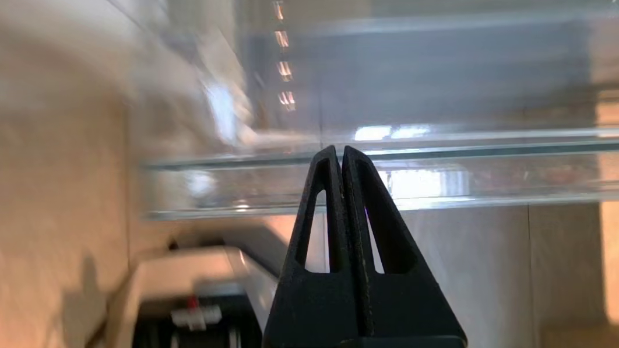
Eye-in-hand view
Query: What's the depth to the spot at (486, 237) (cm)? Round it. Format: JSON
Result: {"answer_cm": 111}
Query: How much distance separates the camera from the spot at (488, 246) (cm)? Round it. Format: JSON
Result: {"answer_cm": 111}
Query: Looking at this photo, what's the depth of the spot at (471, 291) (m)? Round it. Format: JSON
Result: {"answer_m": 1.11}
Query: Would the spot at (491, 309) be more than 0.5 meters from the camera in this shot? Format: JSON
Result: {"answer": true}
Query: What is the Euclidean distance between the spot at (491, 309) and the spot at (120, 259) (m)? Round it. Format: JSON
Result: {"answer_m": 1.11}
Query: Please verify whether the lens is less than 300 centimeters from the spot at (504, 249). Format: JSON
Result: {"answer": true}
